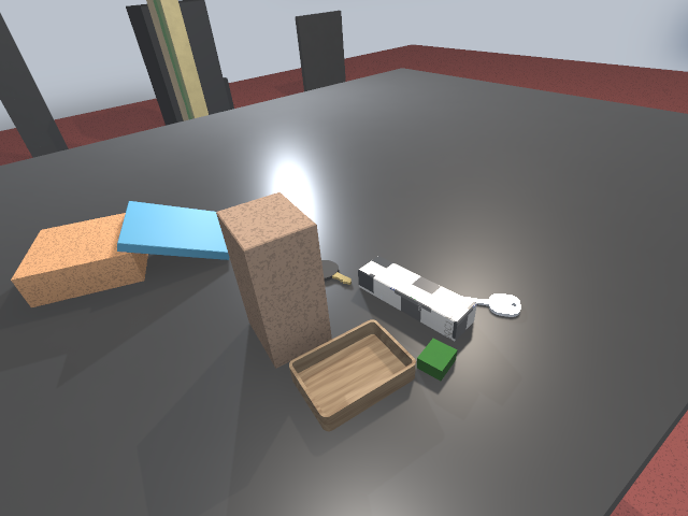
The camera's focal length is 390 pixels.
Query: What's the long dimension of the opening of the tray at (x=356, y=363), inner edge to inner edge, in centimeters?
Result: Roughly 7.1 cm
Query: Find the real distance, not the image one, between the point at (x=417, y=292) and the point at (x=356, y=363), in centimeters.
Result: Roughly 7.7 cm
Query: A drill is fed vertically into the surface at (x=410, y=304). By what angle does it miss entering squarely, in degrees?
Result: Roughly 89°
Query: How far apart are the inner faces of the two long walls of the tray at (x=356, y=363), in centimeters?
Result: Roughly 4.9 cm
